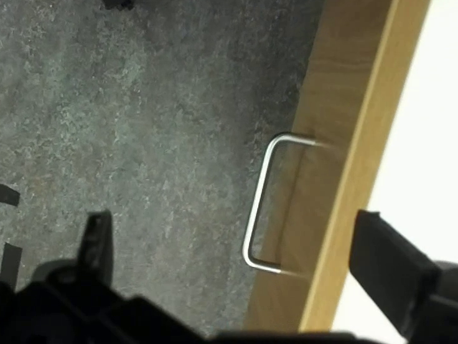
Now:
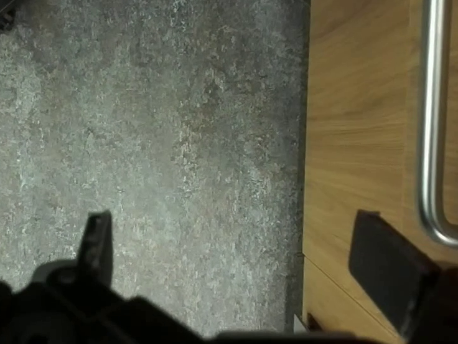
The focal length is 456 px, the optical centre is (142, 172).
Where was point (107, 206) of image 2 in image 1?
[182, 171]
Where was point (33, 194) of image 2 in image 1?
[124, 149]
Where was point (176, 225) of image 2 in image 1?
[236, 196]
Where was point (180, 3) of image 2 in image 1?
[282, 12]
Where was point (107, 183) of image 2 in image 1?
[187, 152]
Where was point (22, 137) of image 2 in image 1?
[122, 101]
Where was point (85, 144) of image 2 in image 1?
[174, 117]
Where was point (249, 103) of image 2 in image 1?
hidden
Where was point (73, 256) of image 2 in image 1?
[147, 205]
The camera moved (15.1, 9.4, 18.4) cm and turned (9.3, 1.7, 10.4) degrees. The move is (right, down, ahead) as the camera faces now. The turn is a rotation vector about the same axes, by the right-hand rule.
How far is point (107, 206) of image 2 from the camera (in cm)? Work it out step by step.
In image 1: (182, 171)
Lens distortion: small
Without the rotation = (182, 171) rotated by (-9.3, -1.7, -10.4) degrees = (175, 239)
Shift in x = 175 - 107 = 68 px
Pixels from centre = 175 - 142 = 33 px
Depth = (focal length * move right - pixels from centre * move ahead) / shift = (456 * 15.1 - 33 * 18.4) / 68 = (6885.6 - 607.2) / 68 = 6278.4 / 68 = 92.3 cm
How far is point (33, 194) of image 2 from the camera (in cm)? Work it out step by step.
In image 1: (124, 149)
Lens distortion: small
Without the rotation = (124, 149) rotated by (-9.3, -1.7, -10.4) degrees = (113, 228)
Shift in x = 113 - 33 = 80 px
Pixels from centre = 113 - 142 = -29 px
Depth = (focal length * move right - pixels from centre * move ahead) / shift = (456 * 15.1 - (-29) * 18.4) / 80 = (6885.6 - (-533.6)) / 80 = 7419.2 / 80 = 92.7 cm
